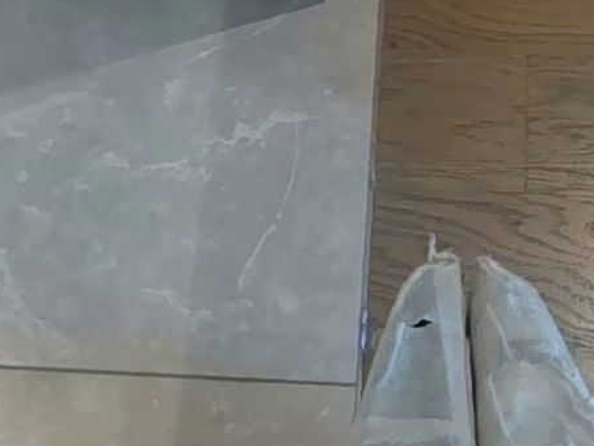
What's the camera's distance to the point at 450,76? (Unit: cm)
about 74.1cm
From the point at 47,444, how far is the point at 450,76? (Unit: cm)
about 45.2cm
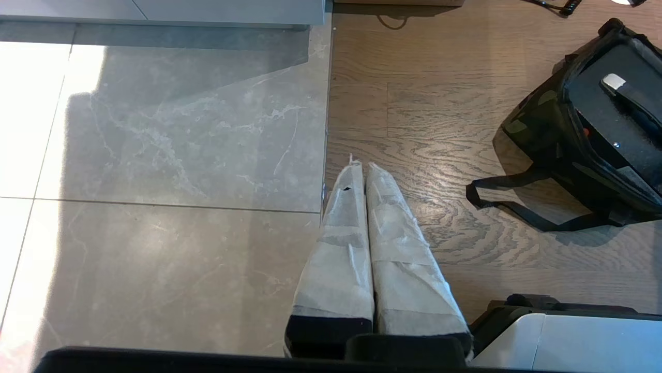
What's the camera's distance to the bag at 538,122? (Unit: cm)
about 60.5cm
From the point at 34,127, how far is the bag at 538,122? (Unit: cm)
about 104.0cm
